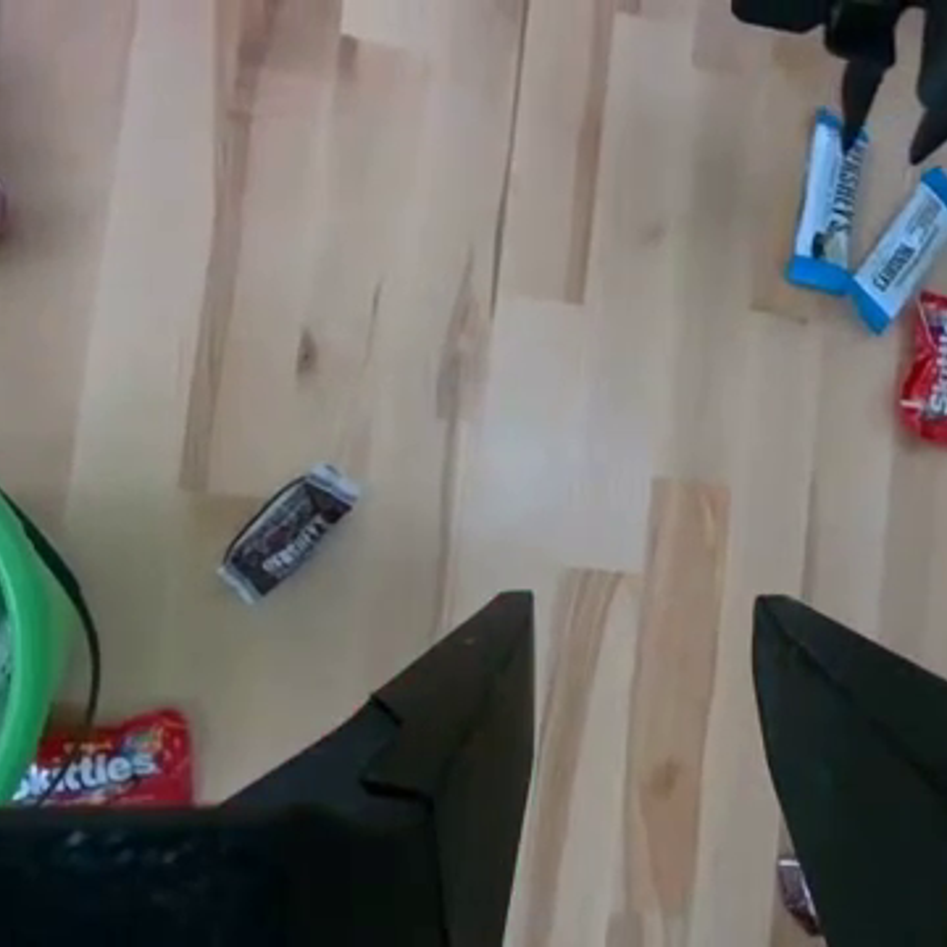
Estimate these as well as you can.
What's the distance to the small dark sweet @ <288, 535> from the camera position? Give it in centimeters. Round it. ~37 cm.
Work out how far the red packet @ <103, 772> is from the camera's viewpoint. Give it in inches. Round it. ~14 in.
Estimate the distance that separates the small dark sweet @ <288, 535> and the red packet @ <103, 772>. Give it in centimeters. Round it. ~12 cm.
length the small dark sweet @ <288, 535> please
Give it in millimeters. ~68 mm.
